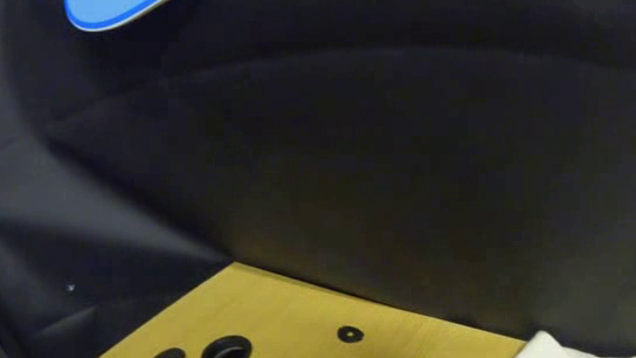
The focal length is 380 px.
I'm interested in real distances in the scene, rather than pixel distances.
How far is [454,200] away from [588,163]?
9.3 centimetres

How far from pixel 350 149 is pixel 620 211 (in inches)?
6.85

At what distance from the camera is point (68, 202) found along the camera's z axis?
0.46 metres

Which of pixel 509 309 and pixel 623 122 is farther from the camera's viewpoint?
pixel 509 309

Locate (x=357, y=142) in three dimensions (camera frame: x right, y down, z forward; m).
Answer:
(0.025, -0.028, 0.245)

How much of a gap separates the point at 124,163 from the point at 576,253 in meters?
0.46

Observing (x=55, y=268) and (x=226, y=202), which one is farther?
(x=55, y=268)

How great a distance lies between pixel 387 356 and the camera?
11.27 inches

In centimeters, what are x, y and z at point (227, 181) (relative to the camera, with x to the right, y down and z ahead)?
(-8.5, 0.0, 35.2)

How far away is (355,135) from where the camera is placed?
24.0cm

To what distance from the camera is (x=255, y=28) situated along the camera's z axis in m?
0.22

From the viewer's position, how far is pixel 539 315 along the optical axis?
0.804ft

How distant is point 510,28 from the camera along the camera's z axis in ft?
0.49

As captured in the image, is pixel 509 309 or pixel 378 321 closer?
pixel 509 309

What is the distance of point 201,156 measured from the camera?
344mm

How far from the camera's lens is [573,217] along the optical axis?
0.18 meters

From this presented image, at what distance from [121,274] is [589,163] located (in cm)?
63.3

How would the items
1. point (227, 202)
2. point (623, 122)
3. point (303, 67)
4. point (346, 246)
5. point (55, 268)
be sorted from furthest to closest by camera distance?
point (55, 268) → point (227, 202) → point (346, 246) → point (303, 67) → point (623, 122)

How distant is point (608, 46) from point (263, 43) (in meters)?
0.19

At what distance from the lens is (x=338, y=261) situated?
1.143 ft

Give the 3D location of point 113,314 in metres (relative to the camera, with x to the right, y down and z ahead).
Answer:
(-0.412, 0.259, 0.616)

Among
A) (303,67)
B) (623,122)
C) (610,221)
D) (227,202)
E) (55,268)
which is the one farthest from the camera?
(55,268)

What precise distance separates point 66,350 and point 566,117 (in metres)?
0.81
